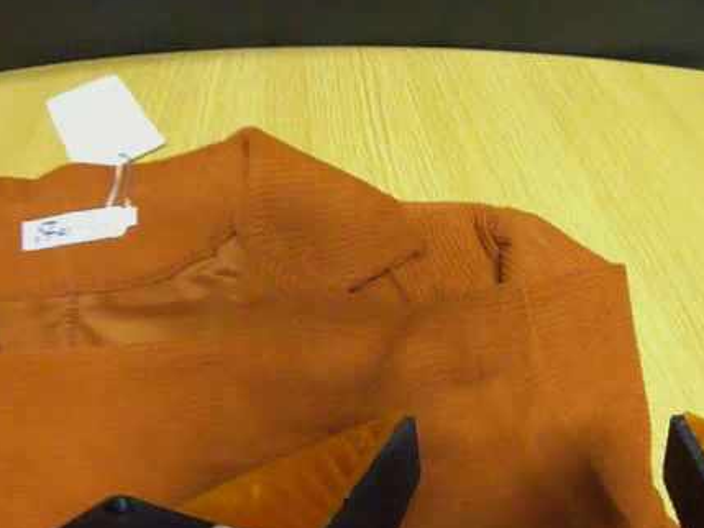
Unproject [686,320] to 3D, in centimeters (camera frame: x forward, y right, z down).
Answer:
(22.2, 16.3, 3.6)

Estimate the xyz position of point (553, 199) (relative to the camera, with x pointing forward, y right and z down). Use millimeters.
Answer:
(264, 108, -40)

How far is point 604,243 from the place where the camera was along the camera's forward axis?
9.76 inches

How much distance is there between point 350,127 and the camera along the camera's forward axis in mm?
281

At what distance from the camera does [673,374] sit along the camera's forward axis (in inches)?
8.11

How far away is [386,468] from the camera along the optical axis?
0.129 metres

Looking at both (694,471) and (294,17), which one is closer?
(694,471)

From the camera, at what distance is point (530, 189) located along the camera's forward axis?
267 mm

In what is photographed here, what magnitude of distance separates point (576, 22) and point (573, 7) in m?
0.014

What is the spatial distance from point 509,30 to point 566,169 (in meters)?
0.106

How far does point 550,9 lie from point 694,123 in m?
0.156

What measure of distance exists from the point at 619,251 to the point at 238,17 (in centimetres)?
25.4

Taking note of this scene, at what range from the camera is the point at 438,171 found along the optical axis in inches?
10.62

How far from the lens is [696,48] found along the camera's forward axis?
0.971 feet

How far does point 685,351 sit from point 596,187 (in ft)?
0.391

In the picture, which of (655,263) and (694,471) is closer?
(694,471)

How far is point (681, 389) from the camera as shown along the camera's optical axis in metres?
0.202

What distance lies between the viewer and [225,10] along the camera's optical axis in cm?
25.3

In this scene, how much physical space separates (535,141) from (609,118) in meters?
0.069

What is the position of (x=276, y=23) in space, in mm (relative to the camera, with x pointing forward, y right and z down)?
(266, -53, -146)
